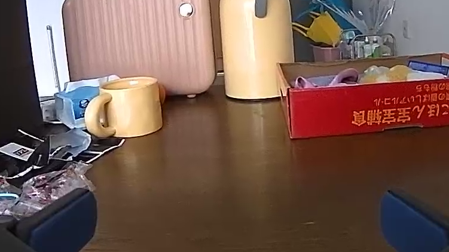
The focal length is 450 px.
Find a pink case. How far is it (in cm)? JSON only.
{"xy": [124, 25], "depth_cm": 86.1}
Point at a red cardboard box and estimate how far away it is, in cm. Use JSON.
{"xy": [347, 109], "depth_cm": 59.9}
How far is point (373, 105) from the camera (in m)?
0.60
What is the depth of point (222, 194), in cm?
46.1
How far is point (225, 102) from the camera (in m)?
0.84
